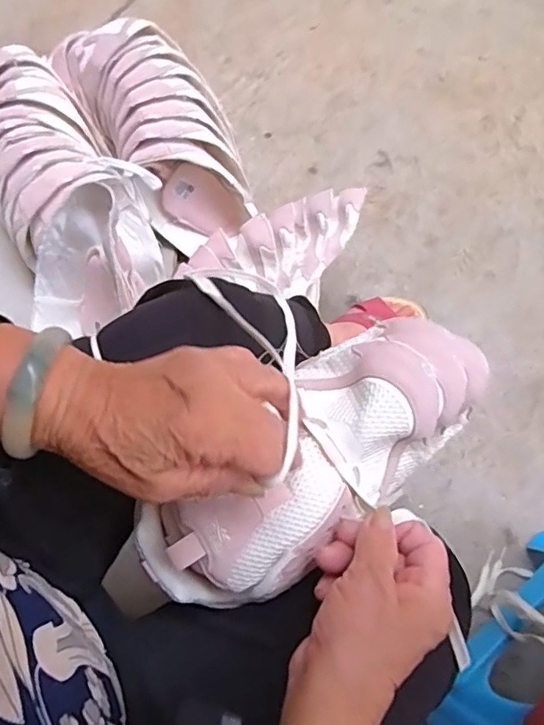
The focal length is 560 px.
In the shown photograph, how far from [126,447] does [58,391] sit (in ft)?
0.14

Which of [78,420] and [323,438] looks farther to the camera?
[323,438]

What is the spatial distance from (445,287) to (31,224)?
1.871ft

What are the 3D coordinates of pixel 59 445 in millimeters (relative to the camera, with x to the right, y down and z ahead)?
(-99, 39, 258)

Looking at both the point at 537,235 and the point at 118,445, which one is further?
the point at 537,235

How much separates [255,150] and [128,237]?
0.830 feet

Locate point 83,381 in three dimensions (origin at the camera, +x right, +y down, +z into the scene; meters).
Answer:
(-0.089, 0.009, 0.263)

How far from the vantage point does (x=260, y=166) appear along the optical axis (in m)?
0.86

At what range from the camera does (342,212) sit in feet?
2.22

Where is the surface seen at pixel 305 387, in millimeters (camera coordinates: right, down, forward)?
(23, 17, 379)

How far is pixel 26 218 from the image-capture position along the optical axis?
692mm

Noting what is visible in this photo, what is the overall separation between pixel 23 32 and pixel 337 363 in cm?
92.3

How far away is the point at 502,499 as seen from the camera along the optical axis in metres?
0.74

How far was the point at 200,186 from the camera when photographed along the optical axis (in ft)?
2.54

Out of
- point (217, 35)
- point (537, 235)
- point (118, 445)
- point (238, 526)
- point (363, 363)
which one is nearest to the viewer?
point (118, 445)

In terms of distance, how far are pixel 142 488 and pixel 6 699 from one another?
0.12m

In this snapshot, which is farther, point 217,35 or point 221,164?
point 217,35

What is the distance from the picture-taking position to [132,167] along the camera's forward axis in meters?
0.72

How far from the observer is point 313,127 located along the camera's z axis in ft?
2.91

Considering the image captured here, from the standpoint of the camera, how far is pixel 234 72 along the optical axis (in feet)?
3.03

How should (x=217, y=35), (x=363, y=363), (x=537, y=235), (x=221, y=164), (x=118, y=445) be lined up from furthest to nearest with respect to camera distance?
(x=217, y=35)
(x=537, y=235)
(x=221, y=164)
(x=363, y=363)
(x=118, y=445)

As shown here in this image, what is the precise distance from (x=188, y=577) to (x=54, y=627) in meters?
0.08

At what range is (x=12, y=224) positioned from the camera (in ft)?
2.32
